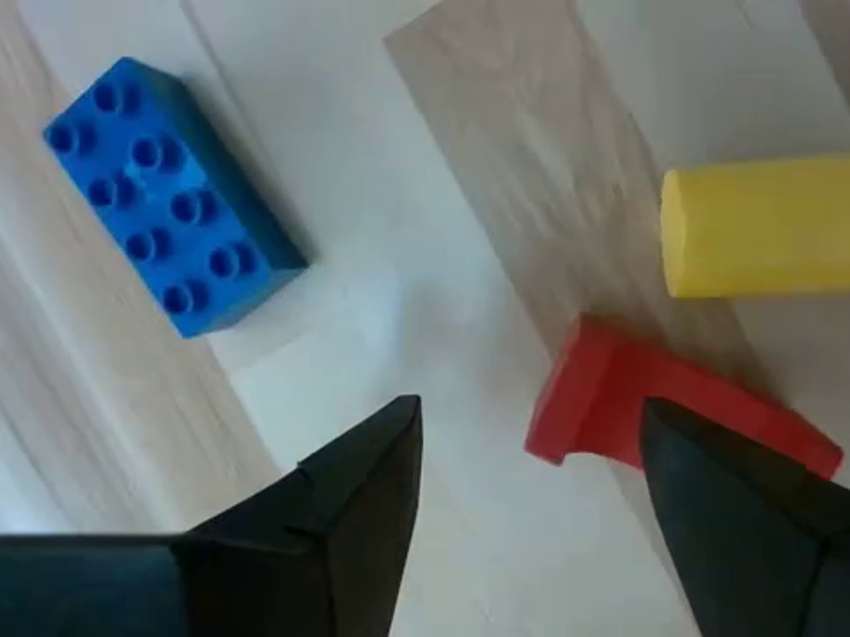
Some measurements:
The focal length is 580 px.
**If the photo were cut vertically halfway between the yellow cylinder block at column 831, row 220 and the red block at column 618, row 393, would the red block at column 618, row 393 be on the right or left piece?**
Left.

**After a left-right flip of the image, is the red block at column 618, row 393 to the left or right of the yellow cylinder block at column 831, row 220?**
Right.

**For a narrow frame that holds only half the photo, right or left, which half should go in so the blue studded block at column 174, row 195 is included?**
Left.

